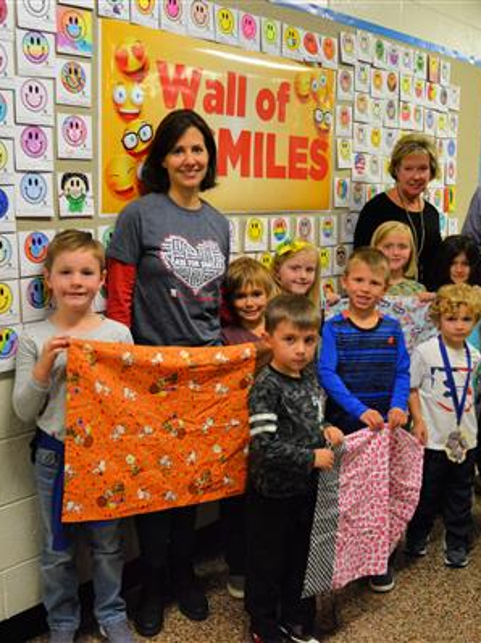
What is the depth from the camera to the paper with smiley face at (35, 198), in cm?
210.7
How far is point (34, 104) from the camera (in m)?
2.064
